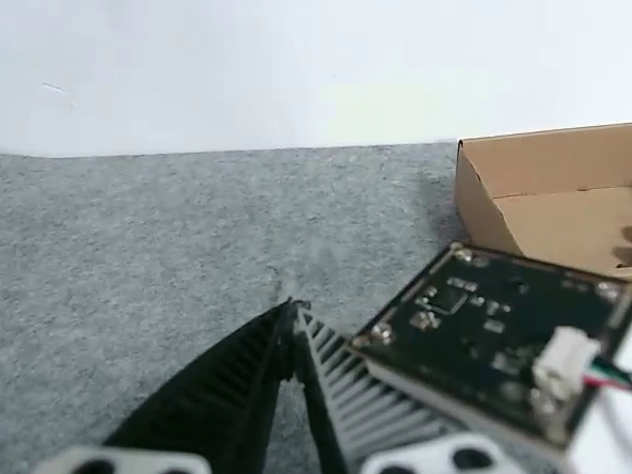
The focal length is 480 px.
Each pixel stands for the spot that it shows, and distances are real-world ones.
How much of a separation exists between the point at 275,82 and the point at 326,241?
176mm

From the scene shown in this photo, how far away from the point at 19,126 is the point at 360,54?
0.358m

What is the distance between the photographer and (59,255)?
36.5 cm

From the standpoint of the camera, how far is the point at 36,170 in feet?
1.606

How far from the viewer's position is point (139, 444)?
0.080m

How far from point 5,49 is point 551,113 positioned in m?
0.500

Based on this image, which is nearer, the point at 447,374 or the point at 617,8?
the point at 447,374

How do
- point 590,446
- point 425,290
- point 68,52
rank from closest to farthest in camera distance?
point 590,446
point 425,290
point 68,52

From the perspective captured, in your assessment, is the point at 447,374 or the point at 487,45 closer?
the point at 447,374

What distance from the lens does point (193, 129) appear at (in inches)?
18.74

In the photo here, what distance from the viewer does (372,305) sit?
0.286 meters

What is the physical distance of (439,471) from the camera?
0.071 m

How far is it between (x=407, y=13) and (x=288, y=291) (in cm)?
24.6

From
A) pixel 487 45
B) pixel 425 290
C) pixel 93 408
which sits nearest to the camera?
pixel 425 290

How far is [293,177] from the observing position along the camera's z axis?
0.422 meters

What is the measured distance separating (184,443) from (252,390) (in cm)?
1.8

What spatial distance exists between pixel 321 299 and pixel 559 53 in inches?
11.19

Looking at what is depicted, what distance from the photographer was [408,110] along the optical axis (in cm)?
43.4

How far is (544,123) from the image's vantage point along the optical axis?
424 mm

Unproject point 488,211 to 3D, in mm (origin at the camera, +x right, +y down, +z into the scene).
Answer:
(101, -15, 282)

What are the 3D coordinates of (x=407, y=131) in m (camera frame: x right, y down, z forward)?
(0.085, -0.098, 0.446)

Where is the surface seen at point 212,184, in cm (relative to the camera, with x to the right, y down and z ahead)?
(-9.2, -4.7, 42.9)
